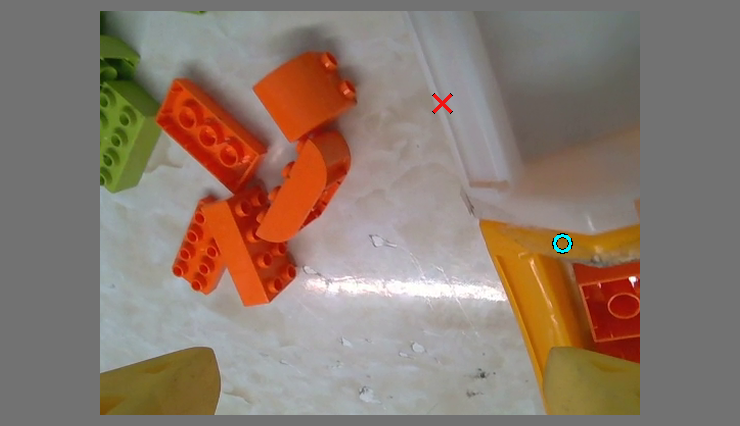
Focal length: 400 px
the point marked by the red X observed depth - 16cm
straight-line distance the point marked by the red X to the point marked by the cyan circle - 7cm
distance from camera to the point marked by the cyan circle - 13cm
